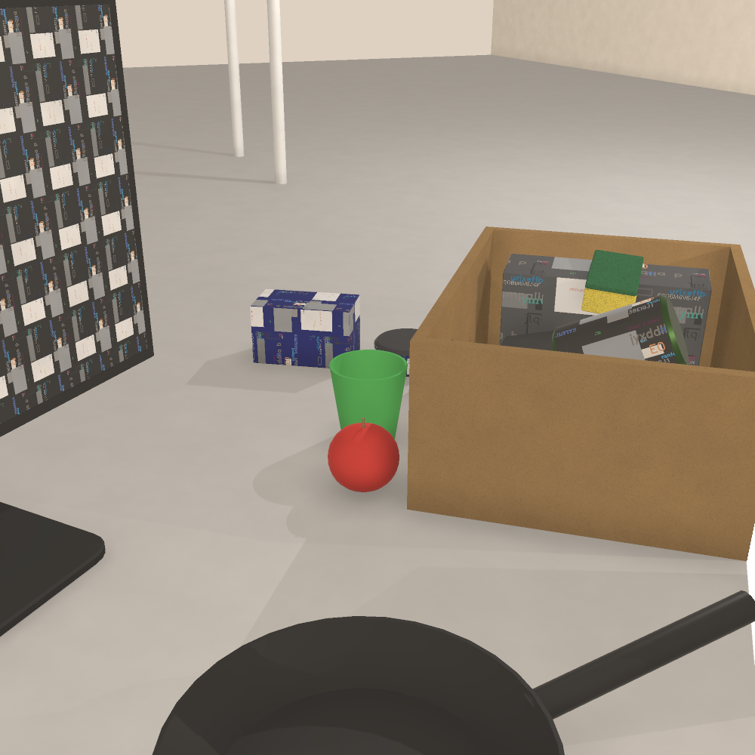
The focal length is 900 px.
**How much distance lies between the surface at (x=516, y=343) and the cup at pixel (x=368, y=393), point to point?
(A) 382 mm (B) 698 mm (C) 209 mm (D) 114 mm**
C

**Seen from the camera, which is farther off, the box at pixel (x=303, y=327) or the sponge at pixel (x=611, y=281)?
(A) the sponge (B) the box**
B

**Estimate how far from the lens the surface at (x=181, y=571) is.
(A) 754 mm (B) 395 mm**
A

